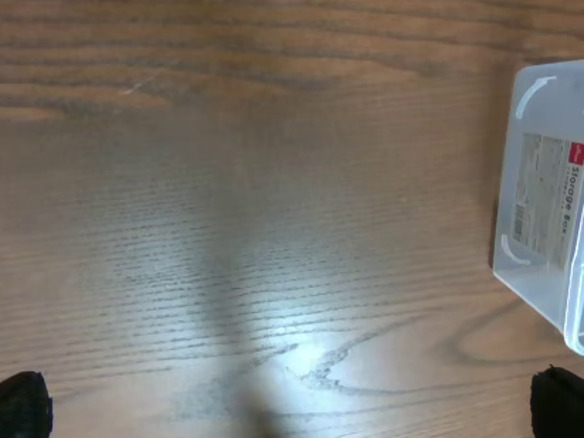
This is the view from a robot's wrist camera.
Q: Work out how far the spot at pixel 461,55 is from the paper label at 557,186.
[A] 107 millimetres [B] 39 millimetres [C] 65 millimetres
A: A
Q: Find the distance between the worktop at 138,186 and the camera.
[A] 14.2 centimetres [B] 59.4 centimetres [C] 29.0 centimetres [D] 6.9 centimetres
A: C
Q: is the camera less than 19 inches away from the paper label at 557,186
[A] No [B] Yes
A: B
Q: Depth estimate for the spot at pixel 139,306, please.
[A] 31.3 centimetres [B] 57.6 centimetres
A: A
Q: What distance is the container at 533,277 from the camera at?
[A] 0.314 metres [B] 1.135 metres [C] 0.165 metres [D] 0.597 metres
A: A
